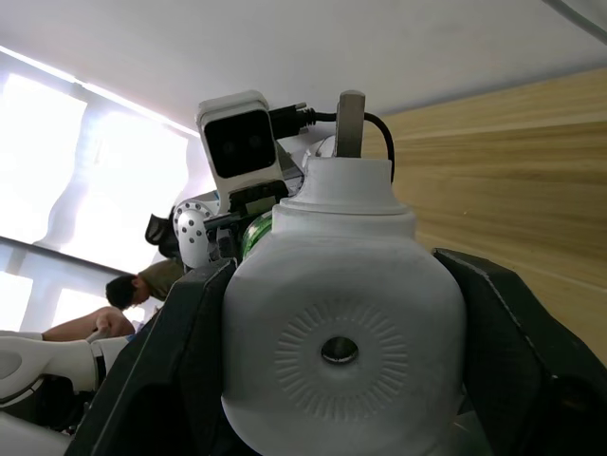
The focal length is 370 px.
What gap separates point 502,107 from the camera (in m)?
0.45

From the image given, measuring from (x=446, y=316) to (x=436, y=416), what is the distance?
0.02 metres

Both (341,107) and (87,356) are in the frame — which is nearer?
(341,107)

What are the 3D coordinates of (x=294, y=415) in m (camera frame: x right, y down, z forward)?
(-0.003, 0.043, 0.084)

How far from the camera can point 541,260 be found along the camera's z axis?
0.33 metres

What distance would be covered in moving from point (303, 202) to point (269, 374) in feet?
0.14

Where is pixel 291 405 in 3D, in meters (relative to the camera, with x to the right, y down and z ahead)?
(-0.003, 0.041, 0.084)

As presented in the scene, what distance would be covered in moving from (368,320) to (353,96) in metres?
0.06

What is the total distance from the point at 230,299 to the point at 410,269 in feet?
0.13

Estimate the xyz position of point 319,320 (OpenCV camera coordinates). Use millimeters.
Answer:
(3, 20, 80)

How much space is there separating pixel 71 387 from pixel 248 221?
0.742 ft

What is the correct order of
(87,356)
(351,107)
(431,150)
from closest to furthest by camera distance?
(351,107) < (87,356) < (431,150)

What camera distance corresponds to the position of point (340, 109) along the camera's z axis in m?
0.10

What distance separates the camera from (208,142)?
0.717ft

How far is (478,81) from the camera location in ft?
1.68

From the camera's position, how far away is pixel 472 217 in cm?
42.4

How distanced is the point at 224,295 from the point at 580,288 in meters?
0.31

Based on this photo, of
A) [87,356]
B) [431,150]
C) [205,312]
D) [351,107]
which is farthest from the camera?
[431,150]

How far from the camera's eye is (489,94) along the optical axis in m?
0.48

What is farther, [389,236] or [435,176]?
[435,176]

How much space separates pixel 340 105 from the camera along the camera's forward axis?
0.10 m

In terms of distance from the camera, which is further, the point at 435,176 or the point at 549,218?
the point at 435,176

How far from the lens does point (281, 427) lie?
0.09m
